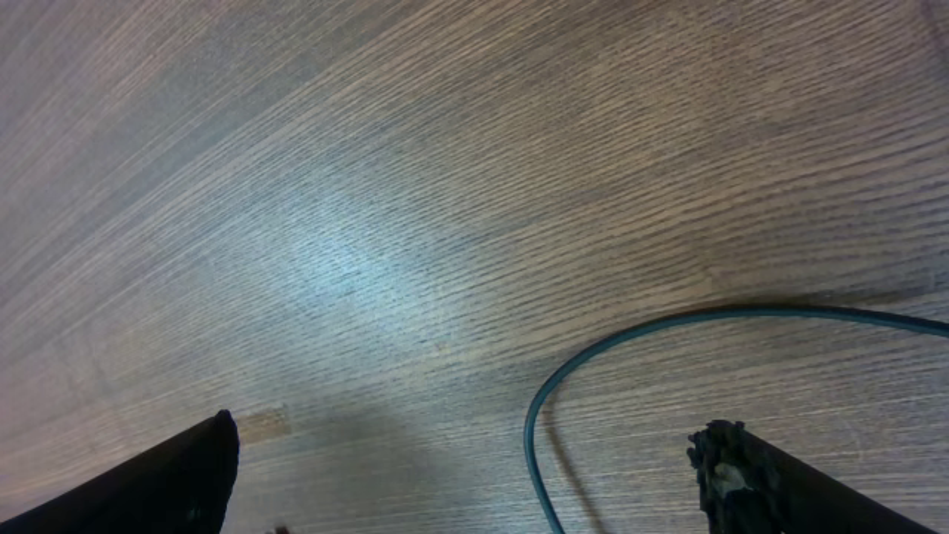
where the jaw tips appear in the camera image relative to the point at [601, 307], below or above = Below.
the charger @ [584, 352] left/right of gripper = Right.
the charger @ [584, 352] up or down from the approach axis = Down.
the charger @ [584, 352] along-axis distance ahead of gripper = 8.5 centimetres.
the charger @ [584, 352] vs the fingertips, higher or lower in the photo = Higher.
